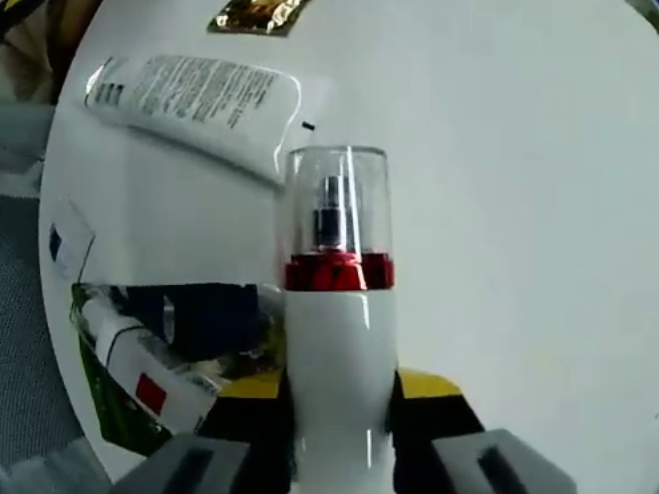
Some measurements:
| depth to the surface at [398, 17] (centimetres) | 13 |
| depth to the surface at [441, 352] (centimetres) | 12 |
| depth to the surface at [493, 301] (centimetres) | 12 |
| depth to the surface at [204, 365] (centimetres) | 12 |
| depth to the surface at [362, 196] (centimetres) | 9 |
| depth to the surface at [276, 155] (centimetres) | 12 |
